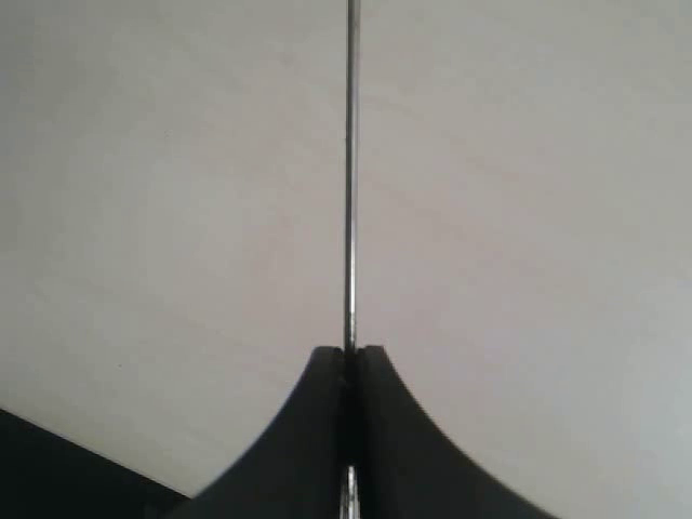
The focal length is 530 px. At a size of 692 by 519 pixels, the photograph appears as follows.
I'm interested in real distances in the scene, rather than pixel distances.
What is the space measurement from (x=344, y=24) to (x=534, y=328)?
0.158 meters

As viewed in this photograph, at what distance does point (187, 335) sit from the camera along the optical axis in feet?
0.818

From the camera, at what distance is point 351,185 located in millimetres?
237

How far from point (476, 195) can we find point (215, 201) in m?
0.117

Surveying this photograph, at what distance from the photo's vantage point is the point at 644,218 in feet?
0.767

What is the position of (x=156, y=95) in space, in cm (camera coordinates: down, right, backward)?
(-6.3, -8.4, -23.8)

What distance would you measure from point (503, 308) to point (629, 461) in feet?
0.300

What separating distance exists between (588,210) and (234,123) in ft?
0.527

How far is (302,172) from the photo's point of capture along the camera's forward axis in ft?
0.783

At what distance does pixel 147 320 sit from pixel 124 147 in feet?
0.262

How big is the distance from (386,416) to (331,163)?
0.165 meters

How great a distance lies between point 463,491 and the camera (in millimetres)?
66

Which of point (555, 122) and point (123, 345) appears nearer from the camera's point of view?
point (555, 122)

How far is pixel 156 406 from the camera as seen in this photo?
9.99 inches

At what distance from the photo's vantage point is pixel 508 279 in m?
0.239

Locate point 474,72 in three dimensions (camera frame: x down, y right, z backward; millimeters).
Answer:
(-71, 56, -231)

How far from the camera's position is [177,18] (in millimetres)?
234

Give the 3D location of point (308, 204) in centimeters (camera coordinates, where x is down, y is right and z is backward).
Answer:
(-1.5, -1.6, -24.0)

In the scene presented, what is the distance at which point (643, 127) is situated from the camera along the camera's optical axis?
0.754ft
